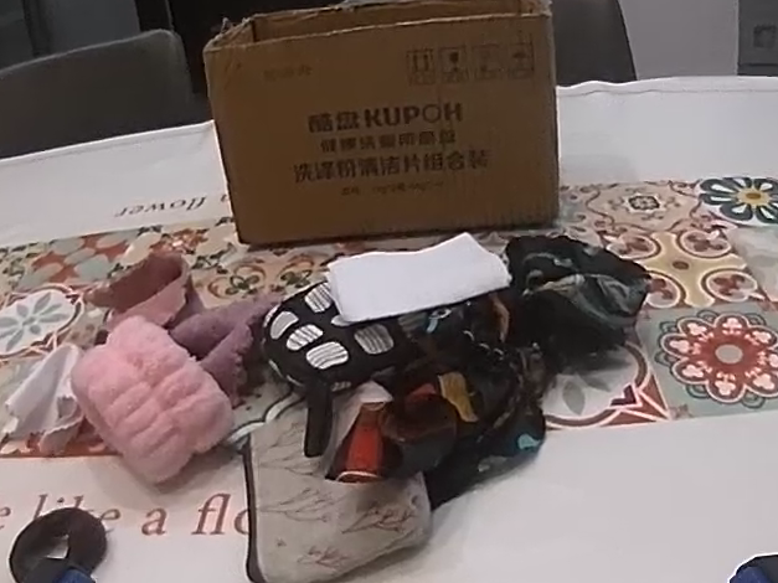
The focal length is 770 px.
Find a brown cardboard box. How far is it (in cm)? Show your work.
Position in the image: (402, 115)
Endpoints: (217, 129), (555, 103)
Span in the image = √((555 - 217)² + (129 - 103)²) = 339 px
Actual span ≈ 22.8 cm
Depth = focal length · actual span / span in the image = 770 · 22.8 / 339 = 51.8 cm
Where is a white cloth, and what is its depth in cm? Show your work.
Position in the image: (369, 284)
Endpoints: (332, 293), (501, 260)
Span in the image = √((501 - 332)² + (293 - 260)²) = 172 px
Actual span ≈ 8.3 cm
Depth = focal length · actual span / span in the image = 770 · 8.3 / 172 = 37.2 cm
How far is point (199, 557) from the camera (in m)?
0.315
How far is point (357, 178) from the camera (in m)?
0.516
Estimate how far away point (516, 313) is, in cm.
37.5
